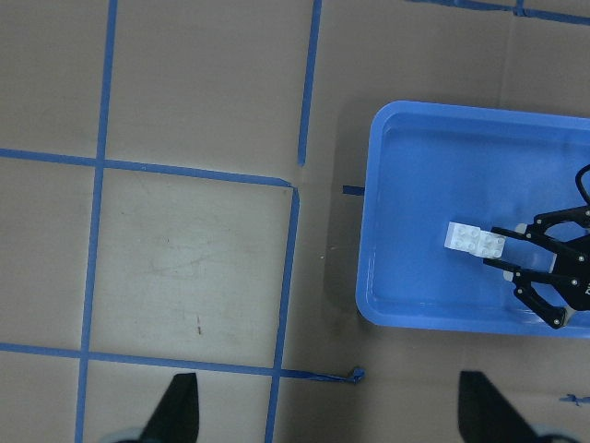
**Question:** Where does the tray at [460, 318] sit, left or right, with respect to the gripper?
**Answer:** The answer is right.

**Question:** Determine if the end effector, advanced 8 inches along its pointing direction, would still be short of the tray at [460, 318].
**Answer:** yes

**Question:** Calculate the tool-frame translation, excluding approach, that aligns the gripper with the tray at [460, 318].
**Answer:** Shift 7.2 inches right and 3.9 inches down.

